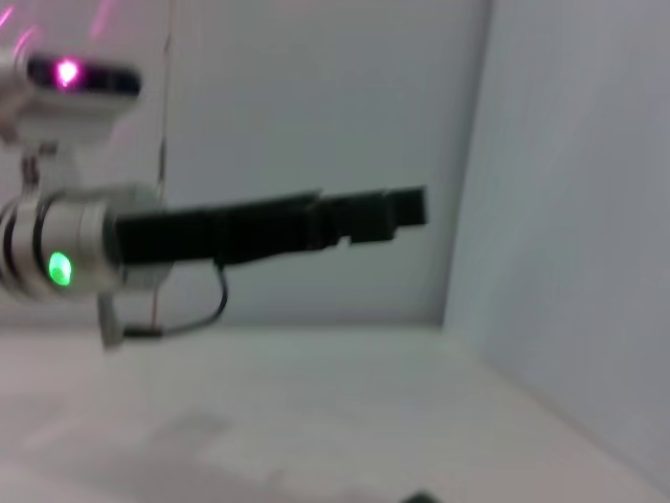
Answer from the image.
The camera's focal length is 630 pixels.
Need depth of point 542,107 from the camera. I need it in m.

It's roughly 0.641m from the lens.

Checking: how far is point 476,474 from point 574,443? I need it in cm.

Just about 11.7cm.

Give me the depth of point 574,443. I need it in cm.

The depth is 55.6cm.

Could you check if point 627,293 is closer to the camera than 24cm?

No.

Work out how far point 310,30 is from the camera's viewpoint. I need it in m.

Its depth is about 0.656m.

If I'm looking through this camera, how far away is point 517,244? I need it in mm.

That's 672mm.

